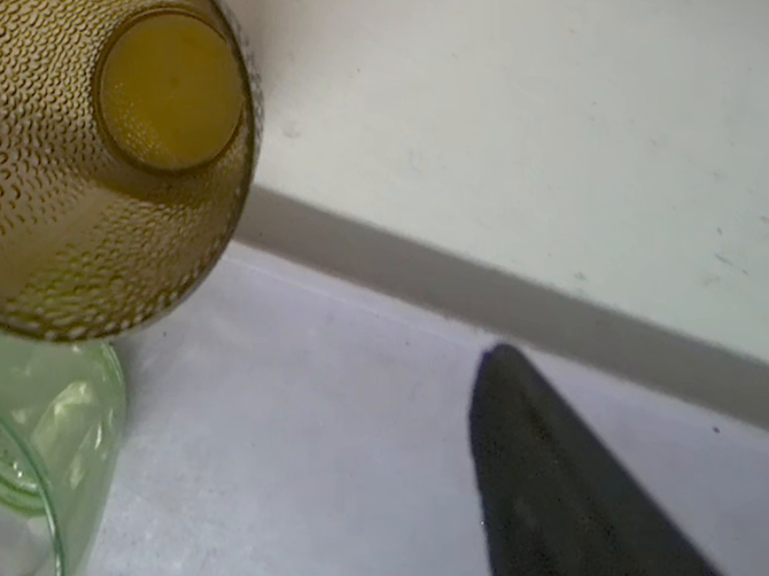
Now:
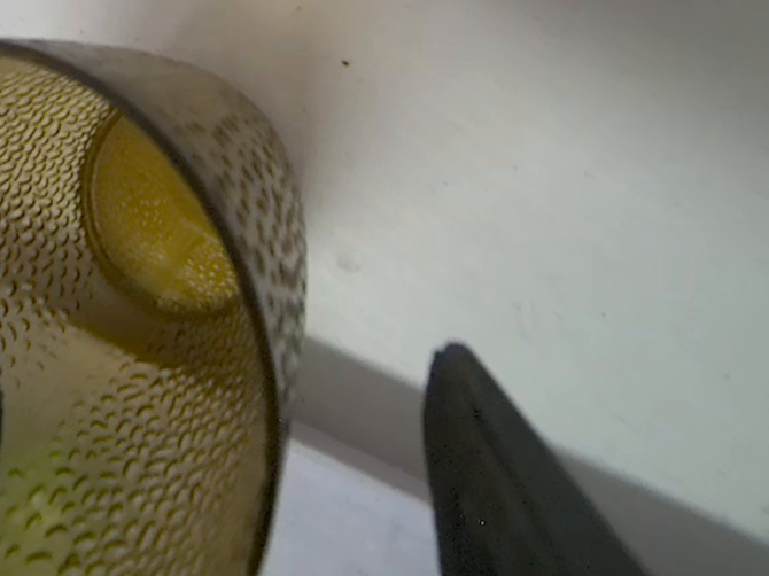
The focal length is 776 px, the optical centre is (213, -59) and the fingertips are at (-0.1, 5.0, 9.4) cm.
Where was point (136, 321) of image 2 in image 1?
[136, 178]
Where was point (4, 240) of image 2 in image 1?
[39, 122]
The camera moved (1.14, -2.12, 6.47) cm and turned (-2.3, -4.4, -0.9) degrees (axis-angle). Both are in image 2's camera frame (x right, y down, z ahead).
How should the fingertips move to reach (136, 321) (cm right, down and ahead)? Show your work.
In image 1: (136, 178)
Lens distortion: small
With the camera's turn undone = (136, 178) rotated by (2.3, 4.4, 0.9) degrees = (193, 143)
Parallax in y = 143 - 321 = -178 px
Pixels from centre = 143 - (-59) = 202 px
Depth = (focal length × move down - pixels from centre × move ahead) / parallax = (776 × (-2.12) - 202 × 6.47) / (-178) = (-1645.12 - 1306.94) / (-178) = -2952.06 / (-178) = 16.6 cm
Right of the camera ≈ -1.7 cm
Down from the camera ≈ 7.6 cm
Offset = (right, down, depth) - fingertips = (-1.7, 7.6, 16.6) - (-0.1, 5.0, 9.4) = (-1.6, 2.6, 7.2) cm
Between the fingers? no
